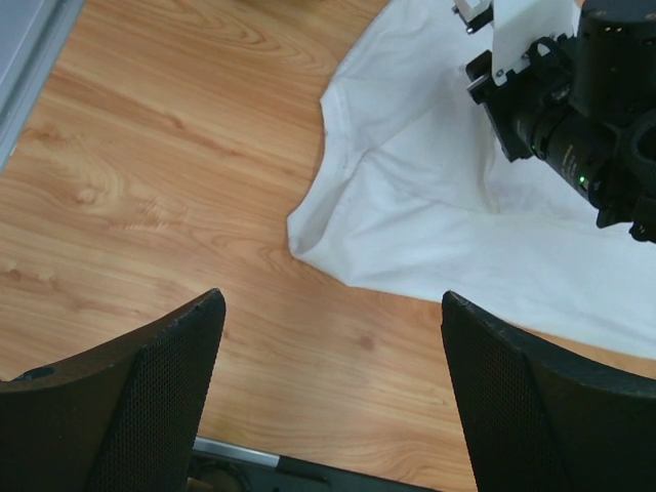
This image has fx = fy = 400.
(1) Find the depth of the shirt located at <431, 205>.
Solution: 41.3 cm.
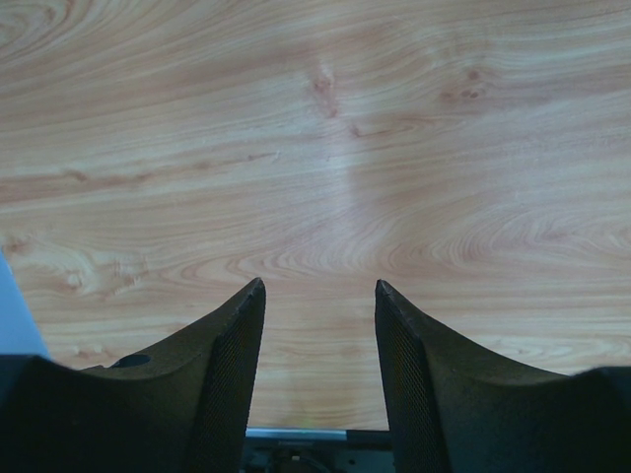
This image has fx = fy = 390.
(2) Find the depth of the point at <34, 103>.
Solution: 29.2 cm.
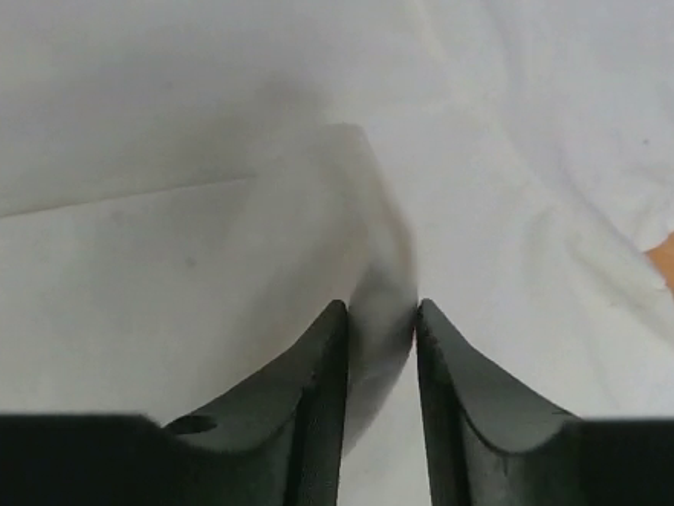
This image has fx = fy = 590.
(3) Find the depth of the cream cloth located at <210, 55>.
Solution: 15.2 cm.
